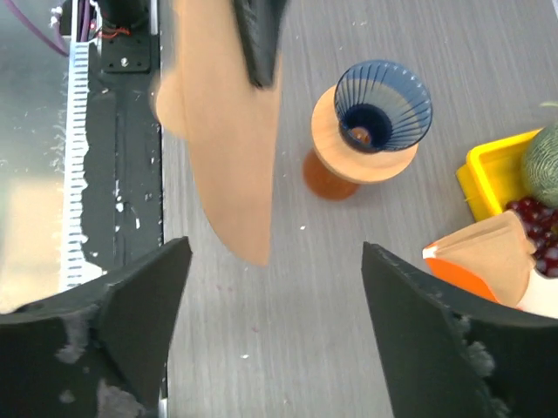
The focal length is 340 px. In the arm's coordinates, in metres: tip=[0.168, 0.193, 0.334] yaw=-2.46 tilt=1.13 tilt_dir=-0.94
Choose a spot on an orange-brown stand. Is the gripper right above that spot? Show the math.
Orange-brown stand: pixel (350, 161)
Spot straight below the gripper: (251, 282)
Gap right in the image ≈ 0.096 m
Gap up in the image ≈ 0.119 m
Image right, in the arm's axes = (cos(yaw), sin(yaw)) = (cos(-2.46), sin(-2.46)) = (-0.777, -0.630)
Image up, in the arm's axes = (-sin(yaw), cos(yaw)) = (0.630, -0.777)
Move = gap right × image right + gap up × image up = 0.096 × (-0.777, -0.630) + 0.119 × (0.630, -0.777) = (0.000, -0.153) m
Target = tip + move = (0.168, 0.193) + (0.000, -0.153) = (0.168, 0.040) m
Distance to move = √(0.000² + (-0.153)²) = 0.153 m
Lined up (within 0.02 m)? 0.153 ≥ 0.02, so no
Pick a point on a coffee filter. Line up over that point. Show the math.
Coffee filter: pixel (227, 131)
Spot straight below the gripper: (251, 282)
Gap right in the image ≈ -0.020 m
Gap up in the image ≈ 0.042 m
Image right, in the arm's axes = (cos(yaw), sin(yaw)) = (cos(-2.46), sin(-2.46)) = (-0.777, -0.630)
Image up, in the arm's axes = (-sin(yaw), cos(yaw)) = (0.630, -0.777)
Move = gap right × image right + gap up × image up = -0.020 × (-0.777, -0.630) + 0.042 × (0.630, -0.777) = (0.042, -0.020) m
Target = tip + move = (0.168, 0.193) + (0.042, -0.020) = (0.210, 0.173) m
Distance to move = √(0.042² + (-0.020)²) = 0.047 m
Lined up to begin with (within 0.02 m)? 0.047 ≥ 0.02, so no
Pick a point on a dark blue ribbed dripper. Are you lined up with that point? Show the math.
Dark blue ribbed dripper: pixel (384, 104)
Spot straight below the gripper: (251, 282)
Gap right in the image ≈ 0.133 m
Gap up in the image ≈ 0.182 m
Image right, in the arm's axes = (cos(yaw), sin(yaw)) = (cos(-2.46), sin(-2.46)) = (-0.777, -0.630)
Image up, in the arm's axes = (-sin(yaw), cos(yaw)) = (0.630, -0.777)
Move = gap right × image right + gap up × image up = 0.133 × (-0.777, -0.630) + 0.182 × (0.630, -0.777) = (0.011, -0.225) m
Target = tip + move = (0.168, 0.193) + (0.011, -0.225) = (0.179, -0.032) m
Distance to move = √(0.011² + (-0.225)²) = 0.225 m
Lined up (within 0.02 m)? 0.225 ≥ 0.02, so no
